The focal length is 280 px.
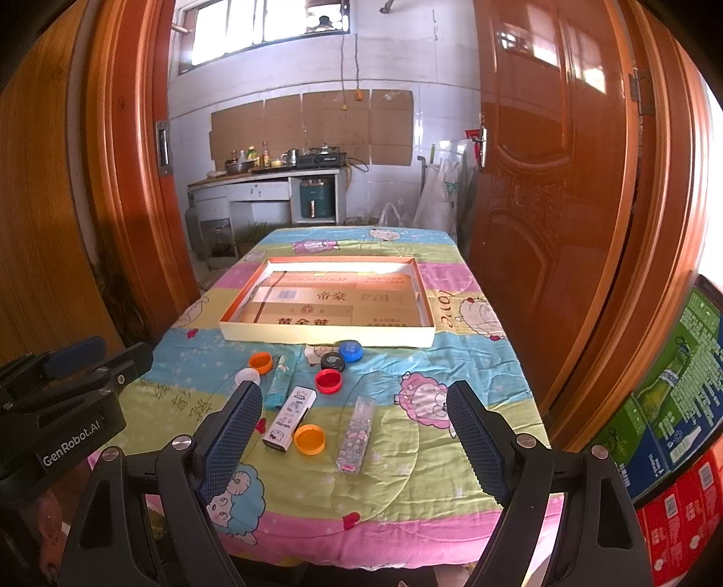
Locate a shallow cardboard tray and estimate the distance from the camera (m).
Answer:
[326,337], 0.363 m

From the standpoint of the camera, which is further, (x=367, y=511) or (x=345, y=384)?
(x=345, y=384)

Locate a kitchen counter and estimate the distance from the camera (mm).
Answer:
(271, 181), 1707 mm

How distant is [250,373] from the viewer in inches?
12.40

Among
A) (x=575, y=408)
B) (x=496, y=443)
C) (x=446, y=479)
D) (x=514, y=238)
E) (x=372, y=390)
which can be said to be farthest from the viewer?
(x=514, y=238)

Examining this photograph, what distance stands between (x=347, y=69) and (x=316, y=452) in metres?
2.47

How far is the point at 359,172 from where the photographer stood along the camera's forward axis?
2.05m

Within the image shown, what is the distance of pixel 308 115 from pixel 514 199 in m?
1.89

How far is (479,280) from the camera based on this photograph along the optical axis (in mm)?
1129

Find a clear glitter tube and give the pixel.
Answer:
(357, 434)

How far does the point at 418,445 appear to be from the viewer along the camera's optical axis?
0.24 m

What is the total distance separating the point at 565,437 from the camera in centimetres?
50.4

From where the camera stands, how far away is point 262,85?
5.609ft

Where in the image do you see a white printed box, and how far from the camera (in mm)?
(289,418), 262 mm

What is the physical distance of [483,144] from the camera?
3.025 ft

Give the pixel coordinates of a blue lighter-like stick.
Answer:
[280, 382]

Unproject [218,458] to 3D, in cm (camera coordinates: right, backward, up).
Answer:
(-4.3, -7.1, -4.7)

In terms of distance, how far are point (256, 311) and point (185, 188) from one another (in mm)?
2682

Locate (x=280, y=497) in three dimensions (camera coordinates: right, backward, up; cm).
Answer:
(-6.6, -19.8, -16.5)

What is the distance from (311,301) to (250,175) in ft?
5.47

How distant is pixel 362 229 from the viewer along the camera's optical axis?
0.81 m

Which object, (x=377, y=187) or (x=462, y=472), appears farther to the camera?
(x=377, y=187)
